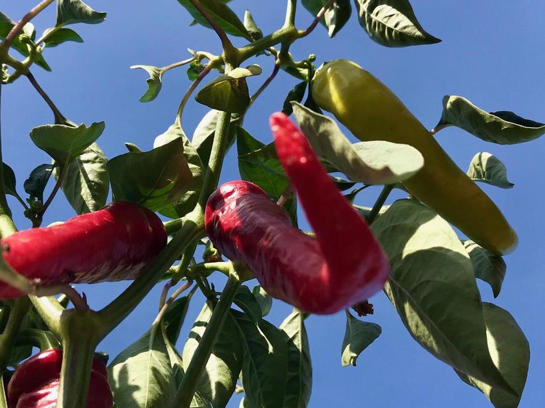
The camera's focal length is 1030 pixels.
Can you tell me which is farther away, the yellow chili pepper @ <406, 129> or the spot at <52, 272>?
yellow chili pepper @ <406, 129>
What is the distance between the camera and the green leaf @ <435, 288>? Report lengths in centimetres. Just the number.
38
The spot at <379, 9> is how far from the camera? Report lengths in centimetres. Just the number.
52
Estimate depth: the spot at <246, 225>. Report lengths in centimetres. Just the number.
35
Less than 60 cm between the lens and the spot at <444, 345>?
Yes
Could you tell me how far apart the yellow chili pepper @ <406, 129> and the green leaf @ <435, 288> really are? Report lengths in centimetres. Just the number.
9
